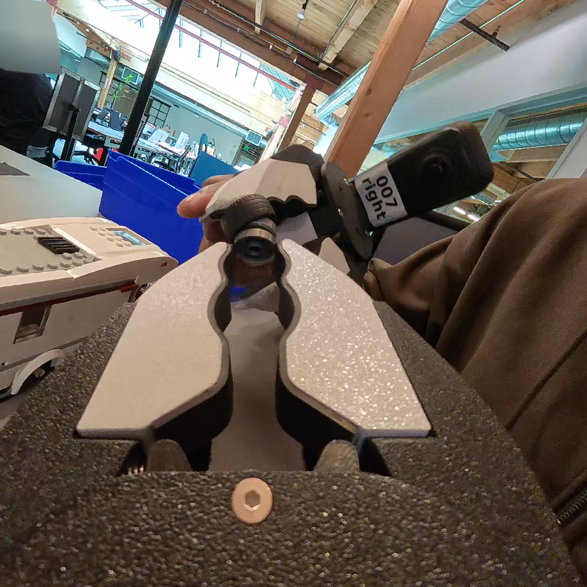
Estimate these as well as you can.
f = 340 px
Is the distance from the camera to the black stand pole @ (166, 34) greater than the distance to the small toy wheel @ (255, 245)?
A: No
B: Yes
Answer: B
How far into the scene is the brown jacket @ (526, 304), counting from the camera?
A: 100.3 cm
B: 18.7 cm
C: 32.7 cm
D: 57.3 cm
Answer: C
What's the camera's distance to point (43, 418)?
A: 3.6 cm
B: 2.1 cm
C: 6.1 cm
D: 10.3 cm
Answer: C
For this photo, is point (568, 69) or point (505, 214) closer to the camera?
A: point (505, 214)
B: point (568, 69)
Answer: A
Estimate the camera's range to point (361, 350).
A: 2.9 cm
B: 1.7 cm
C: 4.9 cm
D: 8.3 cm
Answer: D
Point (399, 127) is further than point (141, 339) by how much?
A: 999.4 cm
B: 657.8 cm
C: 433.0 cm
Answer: C
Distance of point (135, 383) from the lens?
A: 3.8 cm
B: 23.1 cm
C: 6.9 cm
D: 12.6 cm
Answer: C
